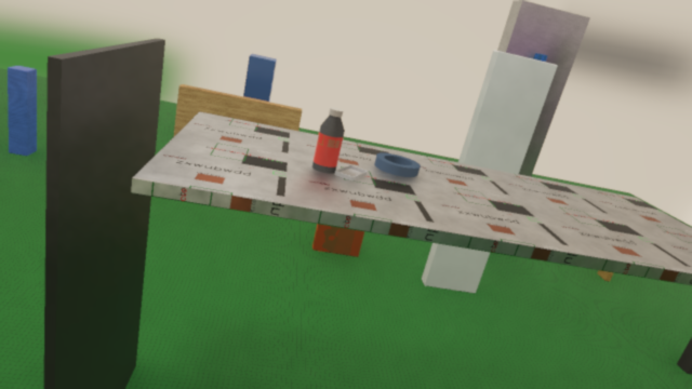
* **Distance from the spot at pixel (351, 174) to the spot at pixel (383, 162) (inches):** 4.8 inches
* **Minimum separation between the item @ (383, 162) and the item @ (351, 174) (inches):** 3.0 inches
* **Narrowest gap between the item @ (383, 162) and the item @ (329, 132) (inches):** 5.5 inches
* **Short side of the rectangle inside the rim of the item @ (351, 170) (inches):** 1.7 inches
